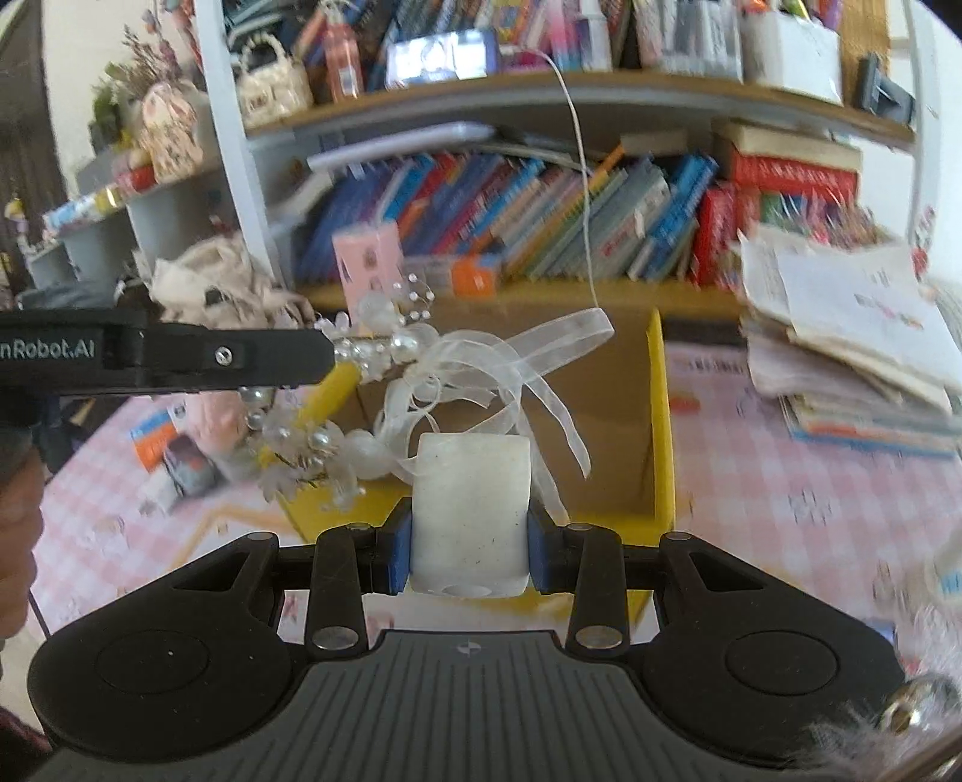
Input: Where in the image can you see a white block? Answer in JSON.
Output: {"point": [472, 512]}
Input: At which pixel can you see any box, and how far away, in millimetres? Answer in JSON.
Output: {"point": [608, 420], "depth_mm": 397}
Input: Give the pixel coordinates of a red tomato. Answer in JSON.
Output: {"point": null}
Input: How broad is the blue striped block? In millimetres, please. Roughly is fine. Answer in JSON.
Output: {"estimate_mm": null}
